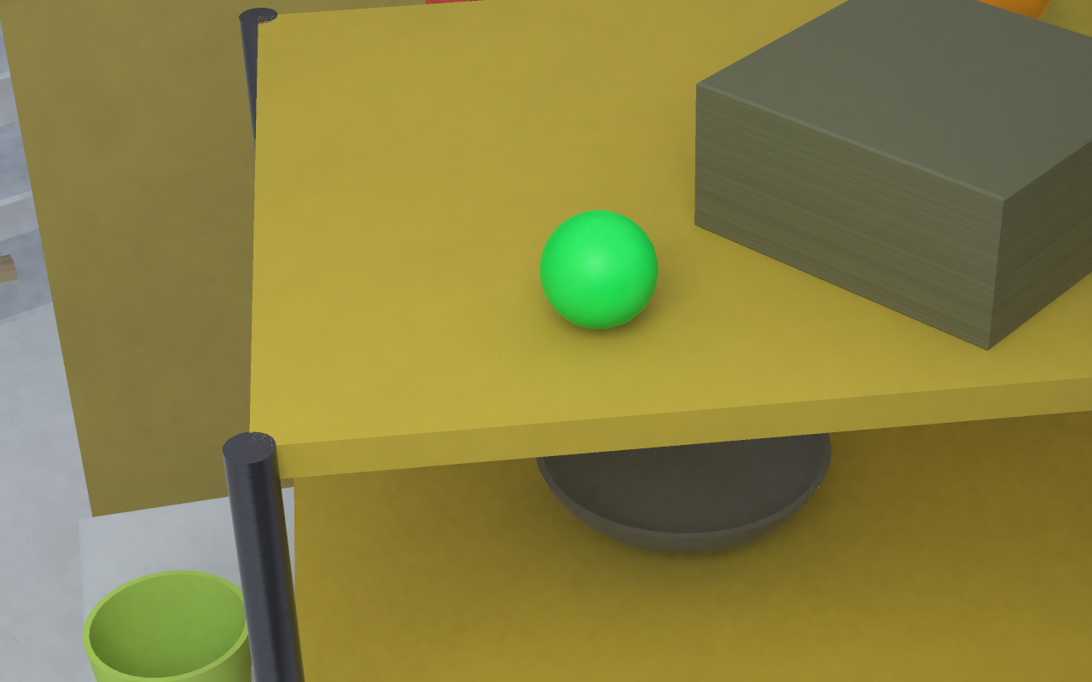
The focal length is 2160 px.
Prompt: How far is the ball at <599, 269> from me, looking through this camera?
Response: About 70.3 centimetres.

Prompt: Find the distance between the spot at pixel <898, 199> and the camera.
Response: About 70.9 centimetres.

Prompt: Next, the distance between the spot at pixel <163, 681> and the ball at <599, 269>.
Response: About 34.7 centimetres.

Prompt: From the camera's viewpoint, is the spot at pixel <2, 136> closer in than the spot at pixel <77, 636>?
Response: No.

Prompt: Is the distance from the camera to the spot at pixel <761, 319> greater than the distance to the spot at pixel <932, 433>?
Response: No.

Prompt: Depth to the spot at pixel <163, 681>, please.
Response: About 94.1 centimetres.

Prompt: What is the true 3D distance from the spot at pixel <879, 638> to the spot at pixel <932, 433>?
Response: About 13.8 centimetres.

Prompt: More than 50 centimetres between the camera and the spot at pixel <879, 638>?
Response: Yes.

